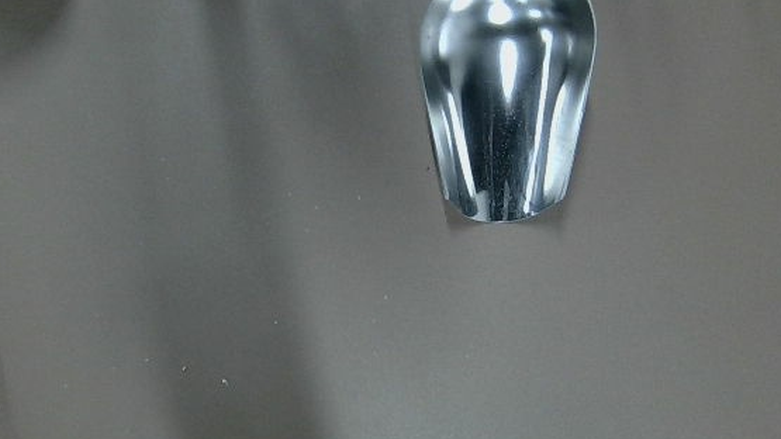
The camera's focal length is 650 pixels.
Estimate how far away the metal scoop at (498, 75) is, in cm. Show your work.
Real size ~ 9.3 cm
Edges: (422, 75), (590, 75)
Apparent size = 590 - 422 = 168 px
Distance from the camera = focal length * real size / apparent size = 650 * 9.3 / 168 = 36.0 cm
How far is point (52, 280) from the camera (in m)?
0.413
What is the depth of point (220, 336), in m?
0.407
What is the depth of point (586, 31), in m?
0.356
